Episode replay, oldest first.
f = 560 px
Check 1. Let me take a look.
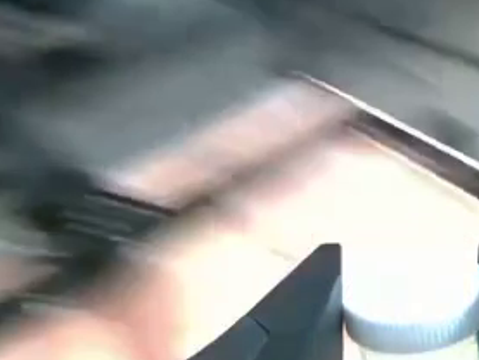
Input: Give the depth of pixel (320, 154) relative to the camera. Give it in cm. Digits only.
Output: 68
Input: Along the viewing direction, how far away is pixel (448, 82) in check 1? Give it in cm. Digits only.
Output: 225
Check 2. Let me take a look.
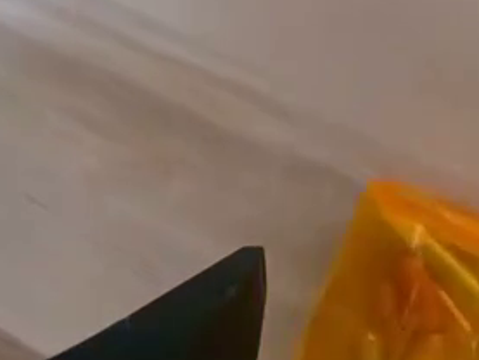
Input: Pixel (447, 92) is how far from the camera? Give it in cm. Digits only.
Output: 11
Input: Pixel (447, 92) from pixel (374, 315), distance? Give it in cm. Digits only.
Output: 5
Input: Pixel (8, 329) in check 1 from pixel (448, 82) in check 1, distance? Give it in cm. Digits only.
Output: 205
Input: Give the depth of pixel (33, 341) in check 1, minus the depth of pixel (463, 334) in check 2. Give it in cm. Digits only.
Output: 50
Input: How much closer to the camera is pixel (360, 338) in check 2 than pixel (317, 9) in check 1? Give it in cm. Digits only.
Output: 322
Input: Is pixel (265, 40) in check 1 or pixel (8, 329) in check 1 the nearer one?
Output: pixel (8, 329) in check 1
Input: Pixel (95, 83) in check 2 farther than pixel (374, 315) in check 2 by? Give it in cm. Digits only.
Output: 4
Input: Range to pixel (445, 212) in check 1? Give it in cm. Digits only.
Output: 53
